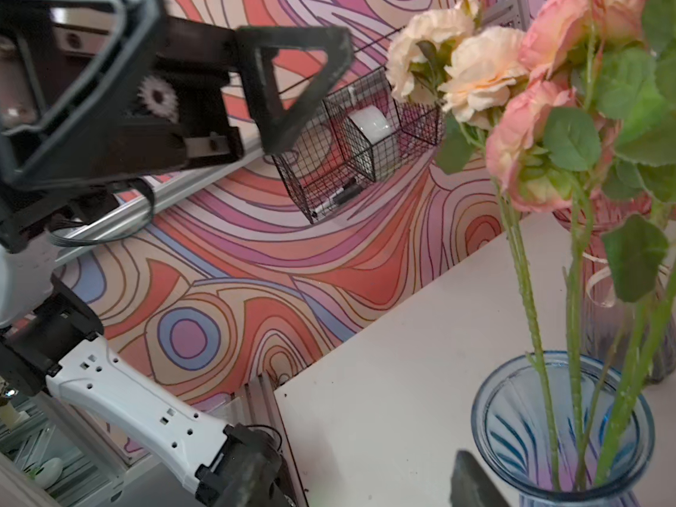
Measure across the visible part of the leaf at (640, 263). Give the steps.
Actual span ≈ 3.1 cm
Edges: (628, 217), (648, 293)
Span in pixels = √((648 − 628)² + (293 − 217)²) = 79 px
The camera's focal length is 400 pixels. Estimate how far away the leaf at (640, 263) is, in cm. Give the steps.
Distance from the camera = focal length × actual span ÷ span in pixels = 400 × 3.1 ÷ 79 = 15.7 cm
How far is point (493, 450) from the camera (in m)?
0.251
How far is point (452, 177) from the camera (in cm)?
84.0
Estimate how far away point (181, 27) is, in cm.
19.6
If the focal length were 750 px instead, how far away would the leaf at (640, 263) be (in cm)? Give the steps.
Distance from the camera = focal length × actual span ÷ span in pixels = 750 × 3.1 ÷ 79 = 29.4 cm
